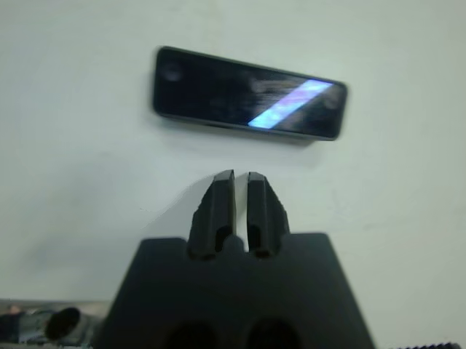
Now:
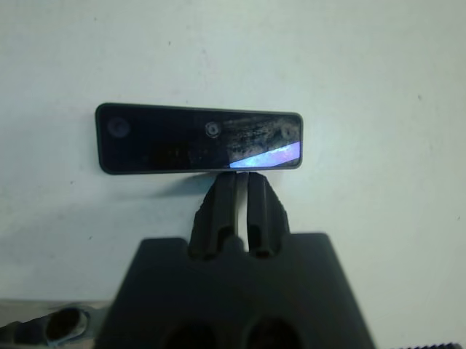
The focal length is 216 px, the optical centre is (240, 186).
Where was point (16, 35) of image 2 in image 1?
out of view
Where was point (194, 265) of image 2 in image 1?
on the gripper
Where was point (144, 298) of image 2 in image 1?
on the gripper
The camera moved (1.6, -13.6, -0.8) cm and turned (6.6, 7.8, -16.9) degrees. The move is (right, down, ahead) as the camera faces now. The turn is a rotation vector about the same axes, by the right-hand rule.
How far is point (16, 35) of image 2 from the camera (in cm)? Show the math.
Match in image 1: out of view, so can't triangulate
Estimated depth ≈ 7.8 cm
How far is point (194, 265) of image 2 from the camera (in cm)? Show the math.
Match in image 1: it moves with the camera, so can't triangulate
Estimated depth ≈ 5.5 cm
